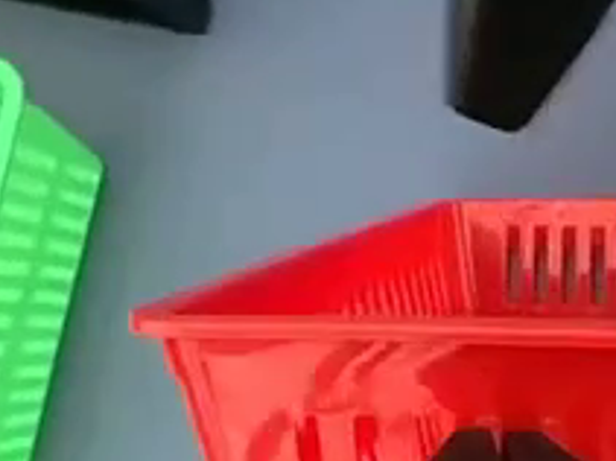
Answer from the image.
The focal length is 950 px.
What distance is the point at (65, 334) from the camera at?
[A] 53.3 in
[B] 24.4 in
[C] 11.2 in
C

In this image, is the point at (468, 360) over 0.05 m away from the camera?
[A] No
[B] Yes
B

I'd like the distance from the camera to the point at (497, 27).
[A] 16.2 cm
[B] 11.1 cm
B

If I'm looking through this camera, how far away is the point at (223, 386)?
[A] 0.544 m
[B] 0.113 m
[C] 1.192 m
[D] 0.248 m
B

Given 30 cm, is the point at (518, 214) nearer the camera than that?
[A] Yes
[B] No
A

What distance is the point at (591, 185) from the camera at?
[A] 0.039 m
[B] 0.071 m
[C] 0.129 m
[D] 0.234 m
D

